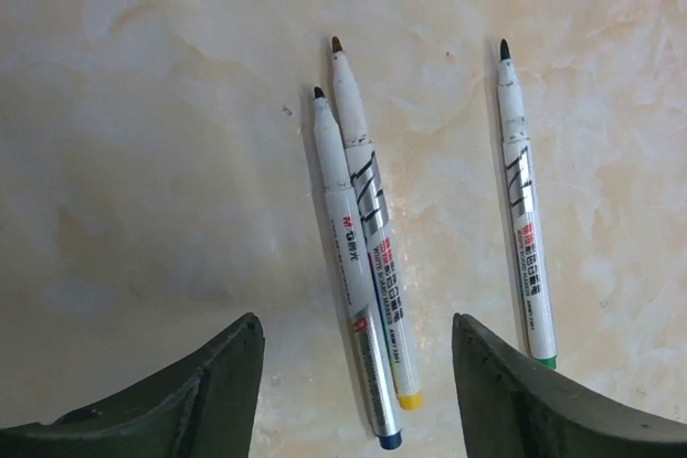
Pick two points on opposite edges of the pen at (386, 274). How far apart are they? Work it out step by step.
Actual size ~ 13.3 cm
Edges: (336, 37), (415, 409)
Size in the image = sqrt((415 - 336)**2 + (409 - 37)**2) = 380 px
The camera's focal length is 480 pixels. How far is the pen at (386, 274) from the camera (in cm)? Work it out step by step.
Distance = focal length * actual size / size in the image = 480 * 13.3 / 380 = 16.8 cm
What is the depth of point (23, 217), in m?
0.13
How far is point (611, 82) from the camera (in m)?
0.20
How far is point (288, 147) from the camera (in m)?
0.15
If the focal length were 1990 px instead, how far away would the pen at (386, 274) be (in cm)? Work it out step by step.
Distance = focal length * actual size / size in the image = 1990 * 13.3 / 380 = 69.7 cm
